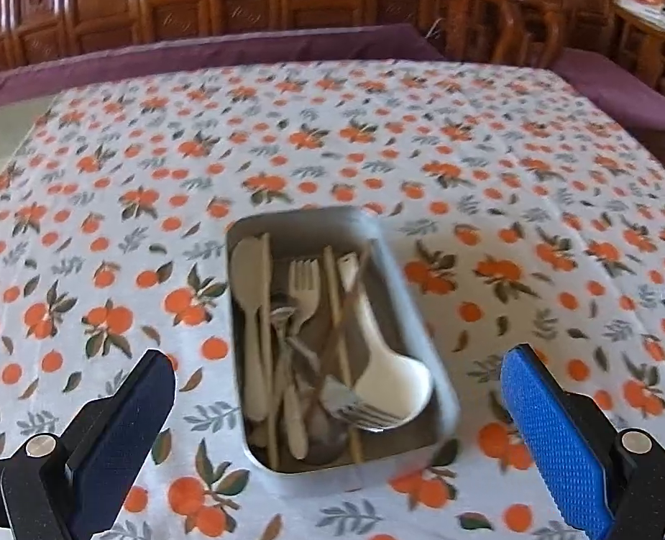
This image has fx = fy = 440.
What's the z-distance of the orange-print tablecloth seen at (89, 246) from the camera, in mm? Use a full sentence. The z-distance from the camera to the orange-print tablecloth seen at (89, 246) is 396 mm.
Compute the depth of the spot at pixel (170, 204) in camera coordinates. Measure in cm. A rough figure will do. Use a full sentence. Measured from the camera, the spot at pixel (170, 204) is 44 cm away.
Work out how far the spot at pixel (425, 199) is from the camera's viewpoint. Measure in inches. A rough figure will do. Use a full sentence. The spot at pixel (425, 199) lies at roughly 18 in from the camera.
